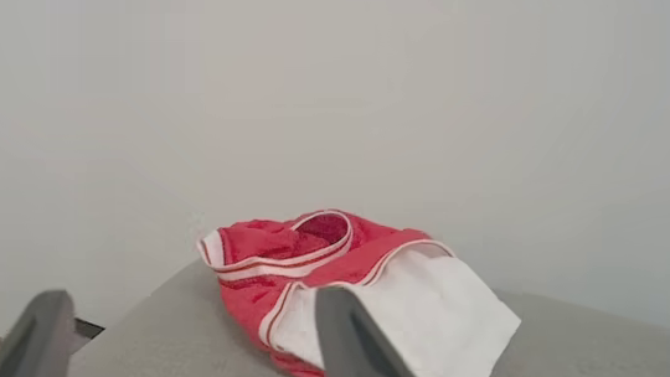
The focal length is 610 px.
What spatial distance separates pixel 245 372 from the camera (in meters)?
0.346

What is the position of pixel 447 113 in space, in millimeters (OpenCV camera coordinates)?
(112, -77, 665)

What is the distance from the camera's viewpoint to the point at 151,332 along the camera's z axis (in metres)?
0.376

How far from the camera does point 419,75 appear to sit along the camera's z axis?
65.6 centimetres

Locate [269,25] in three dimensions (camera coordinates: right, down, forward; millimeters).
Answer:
(-70, -176, 659)

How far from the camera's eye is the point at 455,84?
65.3cm

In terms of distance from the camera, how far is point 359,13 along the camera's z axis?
641mm

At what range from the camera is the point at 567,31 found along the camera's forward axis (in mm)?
619

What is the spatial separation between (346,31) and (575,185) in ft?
0.909

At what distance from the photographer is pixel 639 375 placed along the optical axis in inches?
14.79

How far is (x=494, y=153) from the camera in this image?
67.3 cm

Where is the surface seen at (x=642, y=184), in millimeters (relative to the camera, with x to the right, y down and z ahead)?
(293, -4, 659)

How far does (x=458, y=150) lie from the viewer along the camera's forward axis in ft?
2.222
